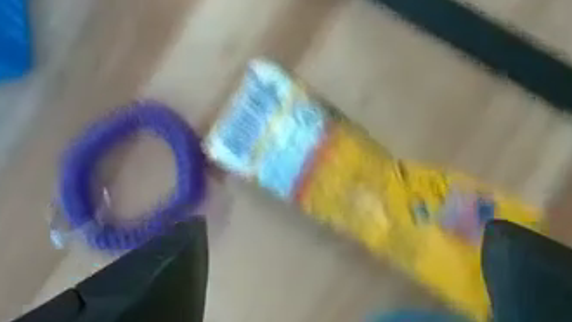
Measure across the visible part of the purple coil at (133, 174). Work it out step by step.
Physical span ~ 5.3 cm
Endpoints: (66, 219), (195, 133)
Span in the image = sqrt((195 - 66)**2 + (219 - 133)**2) = 155 px
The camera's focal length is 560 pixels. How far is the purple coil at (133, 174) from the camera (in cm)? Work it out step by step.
Depth = focal length * physical span / span in the image = 560 * 5.3 / 155 = 19.1 cm
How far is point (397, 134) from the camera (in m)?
0.180
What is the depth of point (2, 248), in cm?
19.6
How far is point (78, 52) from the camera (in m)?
0.204
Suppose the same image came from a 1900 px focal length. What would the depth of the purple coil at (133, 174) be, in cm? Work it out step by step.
Depth = focal length * physical span / span in the image = 1900 * 5.3 / 155 = 65.0 cm
